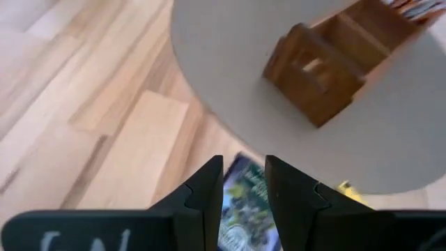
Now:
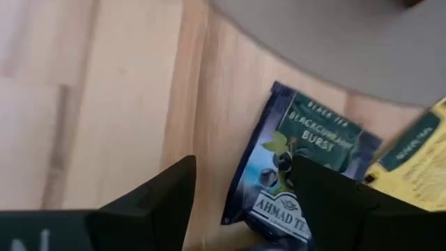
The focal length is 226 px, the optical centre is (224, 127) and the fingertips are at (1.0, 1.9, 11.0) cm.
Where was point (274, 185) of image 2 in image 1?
[229, 218]
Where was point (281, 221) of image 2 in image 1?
[230, 247]
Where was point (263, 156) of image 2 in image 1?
[225, 197]
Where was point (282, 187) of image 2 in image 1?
[235, 220]
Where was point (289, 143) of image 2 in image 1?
[244, 192]
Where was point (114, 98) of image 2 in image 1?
[134, 147]
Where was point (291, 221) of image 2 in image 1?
[238, 248]
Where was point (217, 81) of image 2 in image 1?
[202, 148]
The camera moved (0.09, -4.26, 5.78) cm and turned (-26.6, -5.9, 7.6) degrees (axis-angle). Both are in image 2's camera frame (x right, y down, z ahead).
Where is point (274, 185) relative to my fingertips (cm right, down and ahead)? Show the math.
Match in image 1: (229, 218)
Lens distortion: small
With the camera's turn undone = (229, 218) rotated by (26.6, 5.9, -7.6) degrees = (256, 106)
Parallax in y = 106 - 185 = -79 px
Pixels from centre = 106 - 127 = -21 px
Depth = (focal length · move down - pixels from centre · move ahead) / parallax = (226 · (-4.26) - (-21) · 5.78) / (-79) = (-962.76 - (-121.38)) / (-79) = -841.38 / (-79) = 10.7 cm
Right of the camera = (x - centre x) · depth / focal length = (274 - 224) · 10.7 / 226 = 2.4 cm
Down from the camera = (y - centre y) · depth / focal length = (185 - 127) · 10.7 / 226 = 2.7 cm
From the fingertips = (right, down, depth) - fingertips = (2.4, 2.7, 10.7) - (1.0, 1.9, 11.0) = (1.4, 0.8, -0.3) cm
Between the fingers? yes
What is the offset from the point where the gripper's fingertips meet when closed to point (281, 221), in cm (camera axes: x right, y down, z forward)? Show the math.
Match in image 1: (230, 247)
Lens distortion: small
With the camera's turn undone = (230, 247) rotated by (26.6, 5.9, -7.6) degrees = (259, 130)
Parallax in y = 130 - 221 = -91 px
Pixels from centre = 130 - 127 = 3 px
Depth = (focal length · move down - pixels from centre · move ahead) / parallax = (226 · (-4.26) - 3 · 5.78) / (-91) = (-962.76 - 17.34) / (-91) = -980.1 / (-91) = 10.8 cm
Right of the camera = (x - centre x) · depth / focal length = (281 - 224) · 10.8 / 226 = 2.7 cm
Down from the camera = (y - centre y) · depth / focal length = (221 - 127) · 10.8 / 226 = 4.5 cm
From the fingertips = (right, down, depth) - fingertips = (2.7, 4.5, 10.8) - (1.0, 1.9, 11.0) = (1.7, 2.6, -0.2) cm
Between the fingers? no
